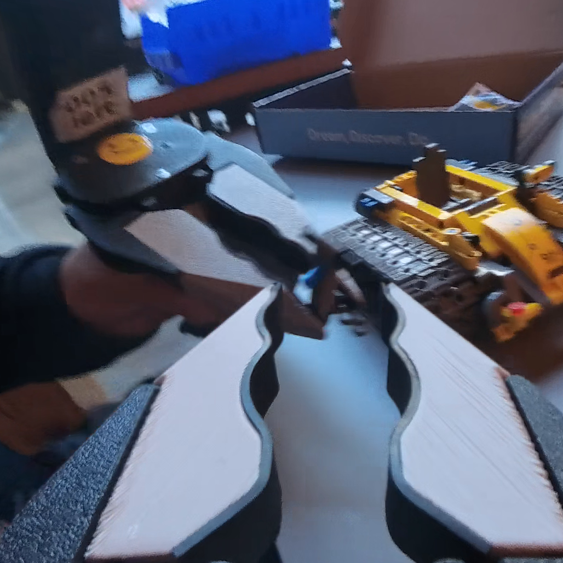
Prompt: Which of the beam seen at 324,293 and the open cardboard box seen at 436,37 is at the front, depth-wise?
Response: the beam

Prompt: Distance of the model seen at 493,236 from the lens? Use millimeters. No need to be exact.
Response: ~235 mm

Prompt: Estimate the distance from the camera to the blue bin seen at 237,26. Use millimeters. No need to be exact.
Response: ~760 mm

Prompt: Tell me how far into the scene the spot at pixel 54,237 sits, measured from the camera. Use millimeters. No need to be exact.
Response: ~2823 mm

